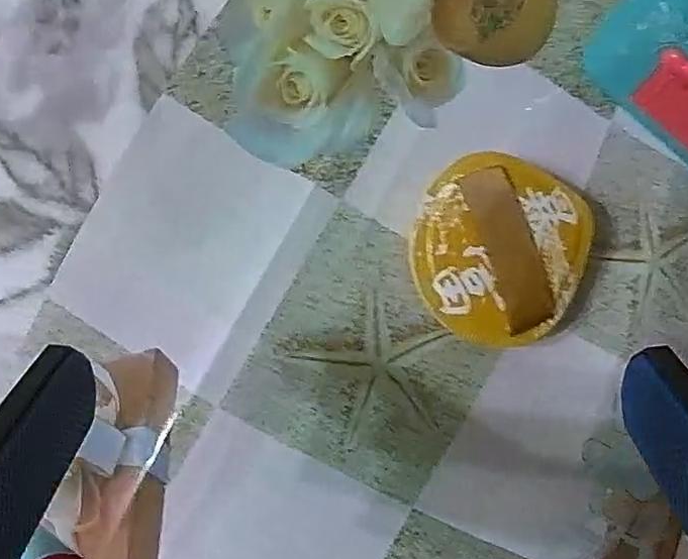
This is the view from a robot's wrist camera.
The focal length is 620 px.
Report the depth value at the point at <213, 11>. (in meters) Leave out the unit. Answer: 0.178
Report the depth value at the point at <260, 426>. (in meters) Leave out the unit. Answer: 0.168
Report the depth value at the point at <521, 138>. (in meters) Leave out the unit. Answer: 0.176
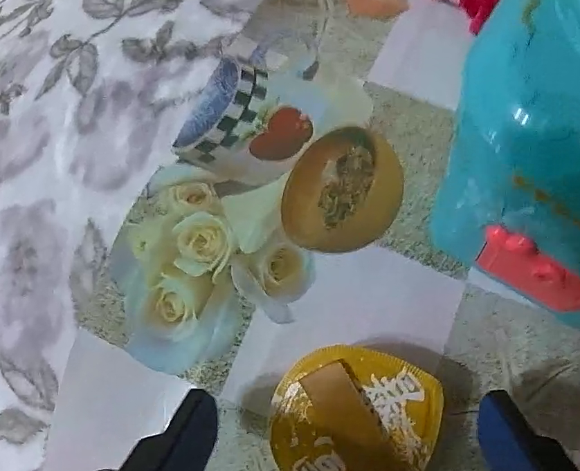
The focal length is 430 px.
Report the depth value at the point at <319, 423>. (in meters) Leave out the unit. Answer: 0.110
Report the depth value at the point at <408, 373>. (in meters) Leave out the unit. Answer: 0.113
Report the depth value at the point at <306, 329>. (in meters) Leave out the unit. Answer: 0.134
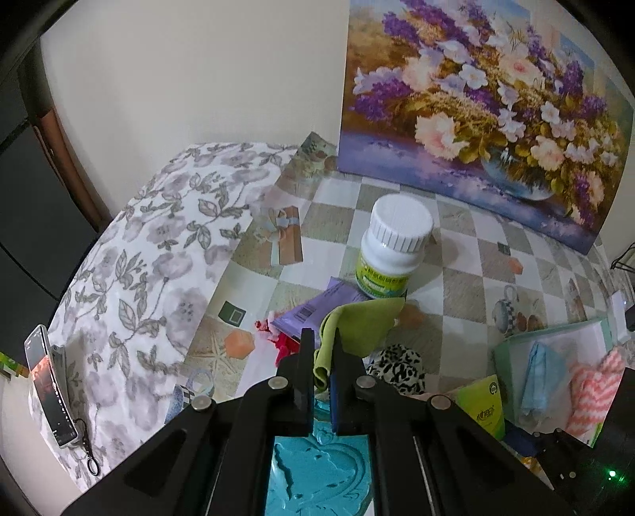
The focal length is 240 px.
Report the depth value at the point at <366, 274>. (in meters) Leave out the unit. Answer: 0.222
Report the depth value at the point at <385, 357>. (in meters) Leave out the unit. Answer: 0.199
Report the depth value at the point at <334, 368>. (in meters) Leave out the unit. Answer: 0.089
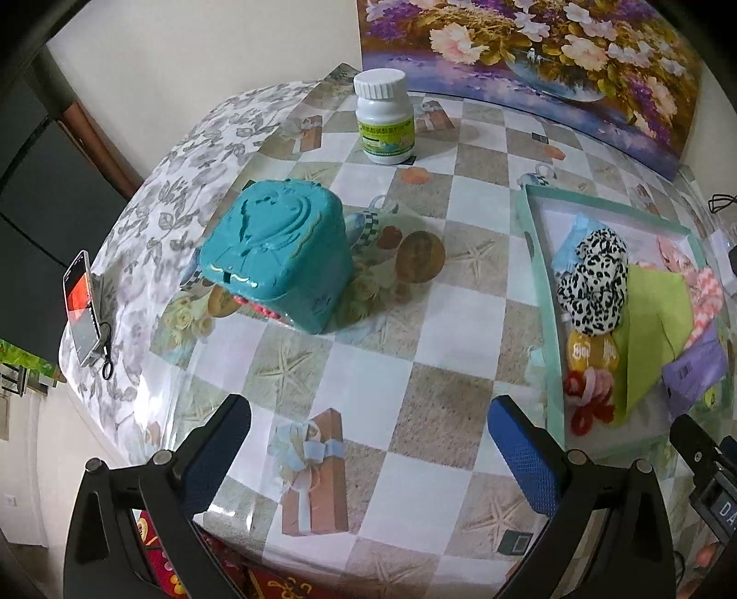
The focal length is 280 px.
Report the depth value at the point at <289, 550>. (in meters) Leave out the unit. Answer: 0.150
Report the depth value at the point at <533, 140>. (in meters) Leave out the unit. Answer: 0.273
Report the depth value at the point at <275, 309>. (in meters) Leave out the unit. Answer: 0.160
